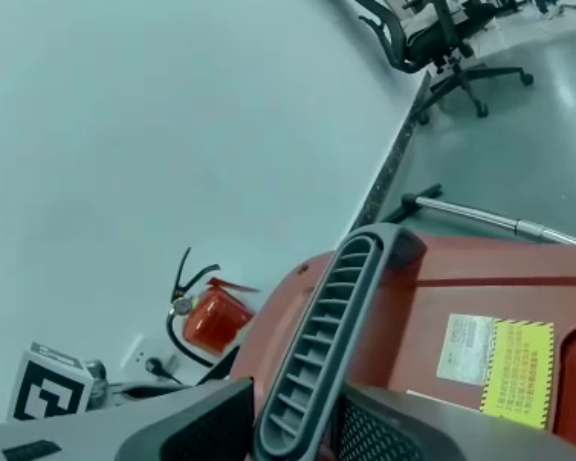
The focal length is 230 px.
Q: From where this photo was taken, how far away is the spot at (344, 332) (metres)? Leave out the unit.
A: 0.089
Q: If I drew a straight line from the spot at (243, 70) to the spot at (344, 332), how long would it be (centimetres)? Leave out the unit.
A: 79.9
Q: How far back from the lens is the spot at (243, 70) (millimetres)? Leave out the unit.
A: 656
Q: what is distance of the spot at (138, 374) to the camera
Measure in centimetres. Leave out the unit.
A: 39.4
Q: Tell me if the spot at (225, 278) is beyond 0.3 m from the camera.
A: Yep.
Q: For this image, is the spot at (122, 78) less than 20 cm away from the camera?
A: Nope.
